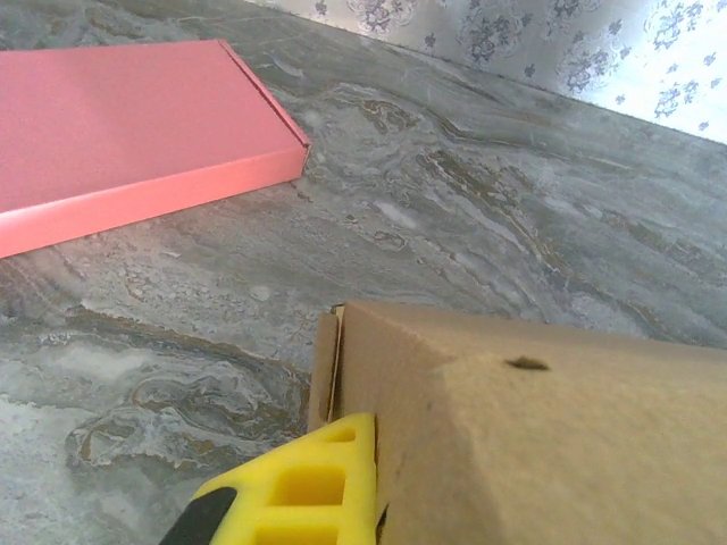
<question>Work out how far the spot at pixel (710,32) is from the camera's viewpoint. (in centimetres) Round it.</question>
<answer>45</answer>
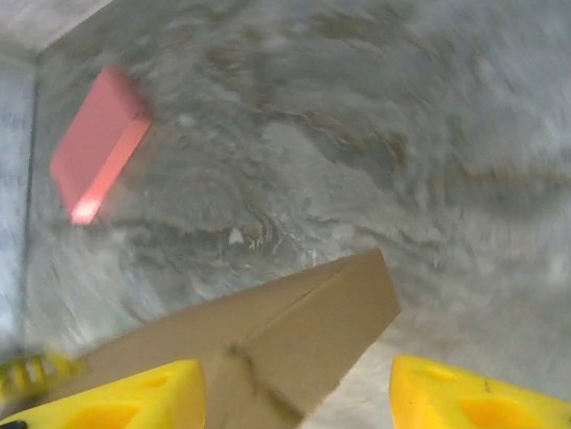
<question>Work out how far the spot at pixel (117,328) is from the camera's viewpoint. (in centimetres) Round it.</question>
<answer>57</answer>
